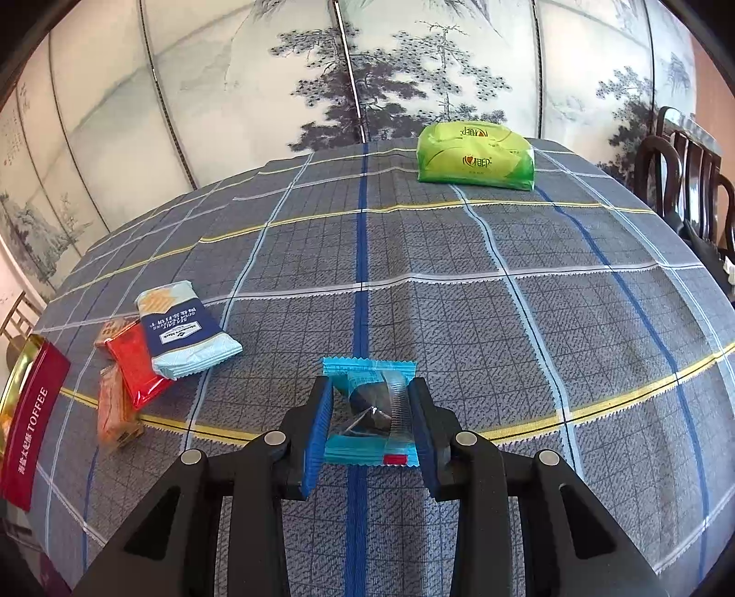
Operator: Which of the counter @ (506, 321) and pixel (449, 528) is at the front, depth-wise?
Robot: Pixel (449, 528).
Operator: Which of the blue candy wrapper @ (370, 414) and pixel (587, 346) is at the front, depth-wise?
Robot: The blue candy wrapper @ (370, 414).
Operator: Which of pixel (550, 290) and pixel (401, 234) is at the front, depth-wise?
Robot: Pixel (550, 290).
Operator: Which of pixel (300, 269) and pixel (426, 446) is at the front, depth-wise?
Robot: Pixel (426, 446).
Operator: Looking at this photo, what's the depth of pixel (316, 389)? Answer in centimeters. Round it.
Robot: 11cm.
Operator: From the counter @ (506, 321), how far is pixel (316, 389)? Answer in centimeters. Round it.
Robot: 12cm.
